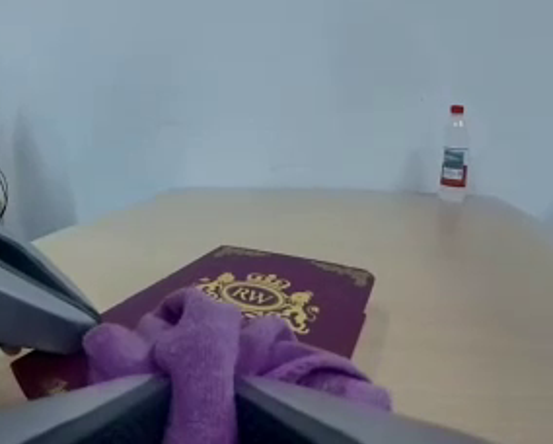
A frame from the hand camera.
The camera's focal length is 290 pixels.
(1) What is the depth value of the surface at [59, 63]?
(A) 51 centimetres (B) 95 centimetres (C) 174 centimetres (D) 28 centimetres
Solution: B
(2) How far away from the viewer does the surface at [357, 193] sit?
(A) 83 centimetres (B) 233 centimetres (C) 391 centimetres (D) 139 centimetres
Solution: A
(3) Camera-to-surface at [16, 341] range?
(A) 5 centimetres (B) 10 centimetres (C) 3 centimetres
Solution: B
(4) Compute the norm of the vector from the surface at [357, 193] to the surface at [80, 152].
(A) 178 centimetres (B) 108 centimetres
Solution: B
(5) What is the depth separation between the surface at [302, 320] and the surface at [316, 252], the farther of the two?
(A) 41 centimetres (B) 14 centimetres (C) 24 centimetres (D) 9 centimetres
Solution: C
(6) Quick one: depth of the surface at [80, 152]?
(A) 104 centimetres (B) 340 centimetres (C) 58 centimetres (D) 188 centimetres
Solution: A
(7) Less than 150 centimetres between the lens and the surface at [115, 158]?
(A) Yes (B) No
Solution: A
